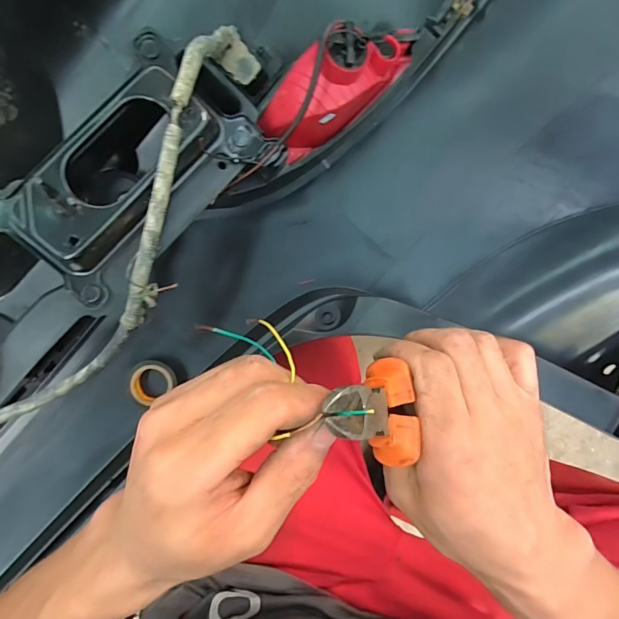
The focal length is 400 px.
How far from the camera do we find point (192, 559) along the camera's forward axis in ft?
0.580

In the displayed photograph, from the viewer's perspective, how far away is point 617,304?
40.2cm

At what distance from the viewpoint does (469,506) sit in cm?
20.0

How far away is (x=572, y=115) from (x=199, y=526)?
429 mm

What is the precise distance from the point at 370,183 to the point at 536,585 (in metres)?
0.366

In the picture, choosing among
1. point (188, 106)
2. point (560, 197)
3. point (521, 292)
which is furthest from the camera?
point (521, 292)

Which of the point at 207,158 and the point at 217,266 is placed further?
the point at 217,266

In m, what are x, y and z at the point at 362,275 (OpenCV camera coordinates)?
(0.060, -0.039, 0.456)

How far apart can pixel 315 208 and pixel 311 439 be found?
12.58 inches

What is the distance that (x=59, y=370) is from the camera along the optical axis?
0.428 meters

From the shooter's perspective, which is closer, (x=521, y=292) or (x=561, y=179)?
(x=561, y=179)

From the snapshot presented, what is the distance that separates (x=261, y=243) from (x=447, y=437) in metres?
0.323

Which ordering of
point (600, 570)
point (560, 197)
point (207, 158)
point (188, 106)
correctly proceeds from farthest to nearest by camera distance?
1. point (560, 197)
2. point (207, 158)
3. point (188, 106)
4. point (600, 570)

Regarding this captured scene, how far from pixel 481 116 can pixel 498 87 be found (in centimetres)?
2.6

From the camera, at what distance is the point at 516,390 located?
0.226 meters

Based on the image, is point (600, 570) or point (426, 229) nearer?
point (600, 570)

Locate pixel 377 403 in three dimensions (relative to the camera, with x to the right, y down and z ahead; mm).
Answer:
(32, 45, 193)

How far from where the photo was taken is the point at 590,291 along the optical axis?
415mm

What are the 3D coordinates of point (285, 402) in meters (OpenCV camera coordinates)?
(-0.010, 0.040, 0.171)

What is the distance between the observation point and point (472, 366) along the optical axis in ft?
0.696

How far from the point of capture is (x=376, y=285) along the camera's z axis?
0.451m

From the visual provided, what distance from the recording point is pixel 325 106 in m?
0.358

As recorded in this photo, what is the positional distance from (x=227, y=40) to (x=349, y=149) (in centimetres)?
15.4
